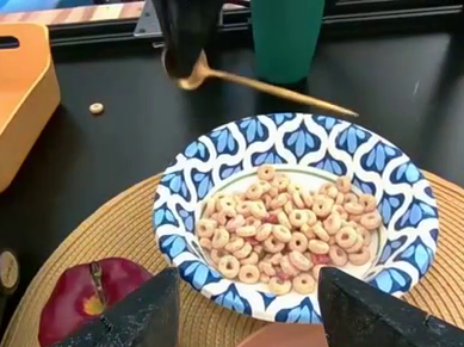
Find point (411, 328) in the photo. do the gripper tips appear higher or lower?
higher
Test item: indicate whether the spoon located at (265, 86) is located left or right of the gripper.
right
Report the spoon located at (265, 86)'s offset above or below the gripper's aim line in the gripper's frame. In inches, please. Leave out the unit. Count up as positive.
1.9
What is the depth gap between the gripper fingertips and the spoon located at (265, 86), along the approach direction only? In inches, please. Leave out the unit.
13.7
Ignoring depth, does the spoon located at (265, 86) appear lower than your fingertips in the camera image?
no
